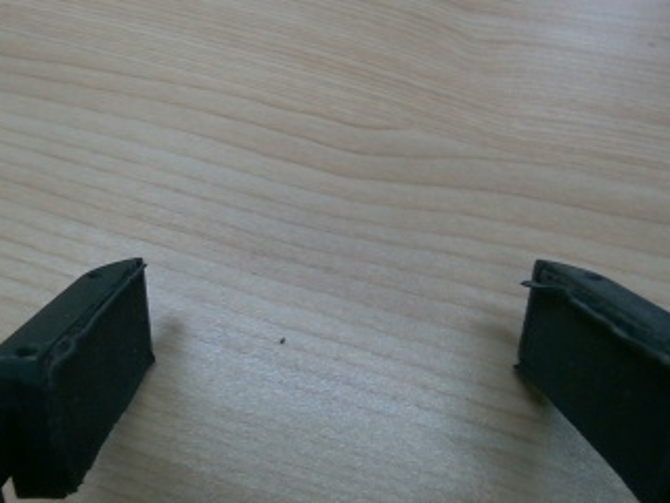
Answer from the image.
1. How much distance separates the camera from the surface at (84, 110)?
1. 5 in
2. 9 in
1.
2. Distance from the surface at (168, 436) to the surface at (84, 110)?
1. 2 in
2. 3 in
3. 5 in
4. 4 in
4.
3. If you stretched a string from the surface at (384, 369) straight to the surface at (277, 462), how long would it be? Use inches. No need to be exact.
1 in
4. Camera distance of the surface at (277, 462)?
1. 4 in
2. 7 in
1.
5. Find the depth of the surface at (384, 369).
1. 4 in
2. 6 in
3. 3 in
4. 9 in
1.
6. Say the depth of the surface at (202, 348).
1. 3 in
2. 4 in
2.
